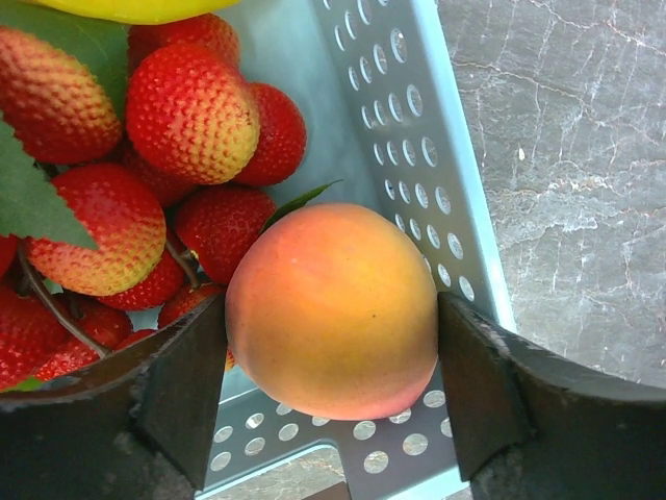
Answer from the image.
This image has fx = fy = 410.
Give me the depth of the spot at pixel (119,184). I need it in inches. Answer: 4.2
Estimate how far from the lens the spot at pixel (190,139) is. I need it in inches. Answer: 4.1
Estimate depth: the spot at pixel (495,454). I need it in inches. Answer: 3.6
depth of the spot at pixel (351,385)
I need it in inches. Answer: 4.6
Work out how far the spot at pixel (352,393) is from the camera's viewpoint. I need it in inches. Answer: 4.7
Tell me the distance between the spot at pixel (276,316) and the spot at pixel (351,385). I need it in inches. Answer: 1.2
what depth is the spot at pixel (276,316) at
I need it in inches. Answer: 4.6
